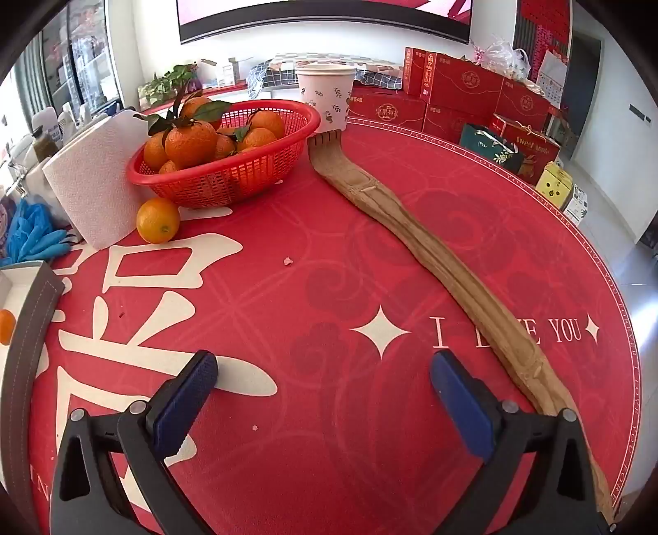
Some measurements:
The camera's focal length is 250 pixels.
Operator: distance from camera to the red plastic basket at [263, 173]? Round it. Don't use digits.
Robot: sixteen centimetres
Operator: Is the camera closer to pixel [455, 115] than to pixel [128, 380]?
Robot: no
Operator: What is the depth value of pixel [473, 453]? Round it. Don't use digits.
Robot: six centimetres
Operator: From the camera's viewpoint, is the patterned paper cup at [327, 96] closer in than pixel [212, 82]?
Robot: yes
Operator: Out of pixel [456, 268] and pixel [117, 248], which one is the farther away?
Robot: pixel [117, 248]
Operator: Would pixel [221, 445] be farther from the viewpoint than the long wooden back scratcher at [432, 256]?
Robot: no
